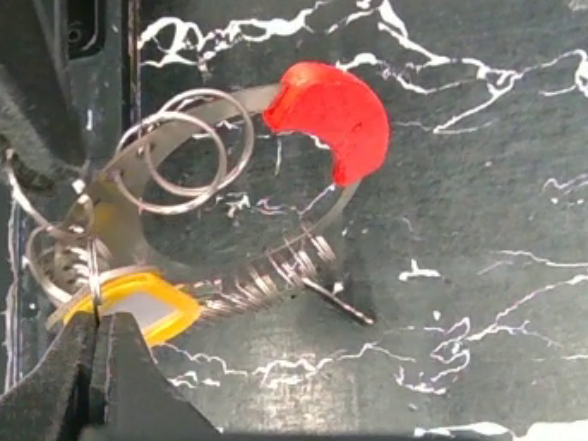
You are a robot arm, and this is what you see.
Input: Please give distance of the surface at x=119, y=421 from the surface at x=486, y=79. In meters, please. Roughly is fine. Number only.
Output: 0.29
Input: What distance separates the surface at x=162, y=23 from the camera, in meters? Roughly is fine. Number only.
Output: 0.39
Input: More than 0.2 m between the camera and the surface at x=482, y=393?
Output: Yes.
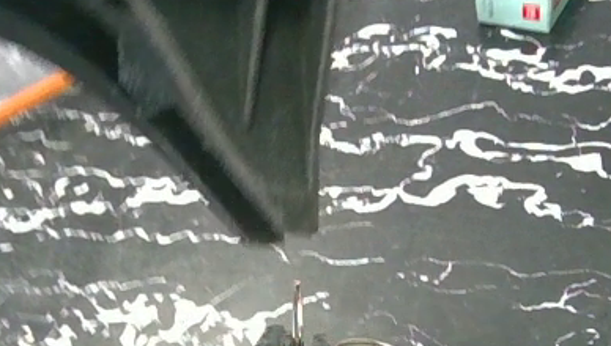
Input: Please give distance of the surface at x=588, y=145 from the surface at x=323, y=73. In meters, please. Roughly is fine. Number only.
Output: 0.27
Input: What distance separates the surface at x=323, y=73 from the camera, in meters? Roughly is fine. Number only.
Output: 0.20
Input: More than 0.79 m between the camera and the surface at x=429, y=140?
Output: No.
